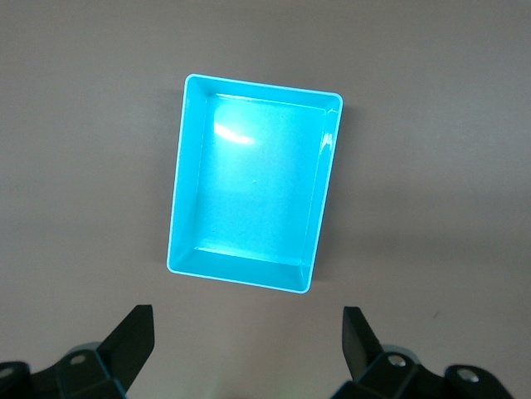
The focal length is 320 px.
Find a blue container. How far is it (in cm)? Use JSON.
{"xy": [254, 184], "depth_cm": 60.6}
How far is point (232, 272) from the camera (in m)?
0.57
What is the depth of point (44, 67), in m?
0.59
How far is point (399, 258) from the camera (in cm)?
61.7
